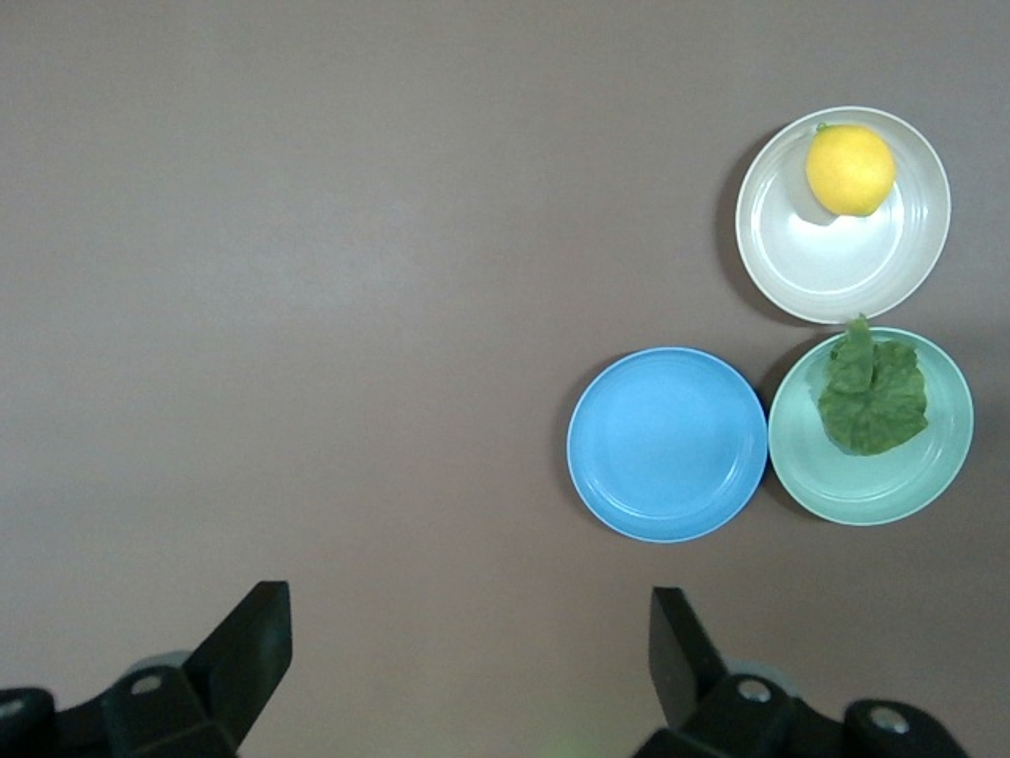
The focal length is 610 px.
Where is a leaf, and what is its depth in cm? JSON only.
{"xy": [871, 403], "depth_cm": 59.6}
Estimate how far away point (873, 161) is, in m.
0.522
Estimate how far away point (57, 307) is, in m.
0.626
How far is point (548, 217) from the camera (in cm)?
60.0
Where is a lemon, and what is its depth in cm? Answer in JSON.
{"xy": [849, 161], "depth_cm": 52.5}
